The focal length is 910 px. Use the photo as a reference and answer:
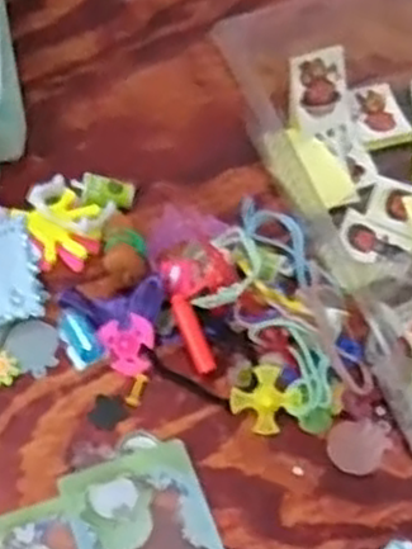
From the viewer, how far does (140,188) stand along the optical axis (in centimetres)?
50.9

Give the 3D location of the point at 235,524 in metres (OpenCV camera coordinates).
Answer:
(0.014, 0.116, 0.414)

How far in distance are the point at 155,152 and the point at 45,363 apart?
0.146m

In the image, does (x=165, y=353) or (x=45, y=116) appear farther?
(x=45, y=116)

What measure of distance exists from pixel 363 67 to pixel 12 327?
0.866 ft

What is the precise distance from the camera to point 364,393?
0.442 metres

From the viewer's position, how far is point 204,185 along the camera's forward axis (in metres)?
0.516

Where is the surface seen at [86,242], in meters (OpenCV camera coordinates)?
(-0.063, -0.017, 0.482)

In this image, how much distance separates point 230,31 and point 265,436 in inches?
9.97

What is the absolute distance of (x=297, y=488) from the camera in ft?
1.398

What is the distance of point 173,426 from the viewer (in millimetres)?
437

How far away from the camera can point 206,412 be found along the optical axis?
1.454 ft

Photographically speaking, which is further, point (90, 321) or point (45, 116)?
point (45, 116)

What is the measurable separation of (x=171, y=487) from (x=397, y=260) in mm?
170

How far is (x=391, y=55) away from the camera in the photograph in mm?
570

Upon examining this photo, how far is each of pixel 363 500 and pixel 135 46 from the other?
304 mm

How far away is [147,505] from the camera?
41.3 centimetres

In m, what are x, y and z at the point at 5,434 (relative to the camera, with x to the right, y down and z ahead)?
(-0.097, 0.078, 0.430)

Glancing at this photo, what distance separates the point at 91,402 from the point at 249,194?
14.9 centimetres

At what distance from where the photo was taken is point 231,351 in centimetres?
45.1
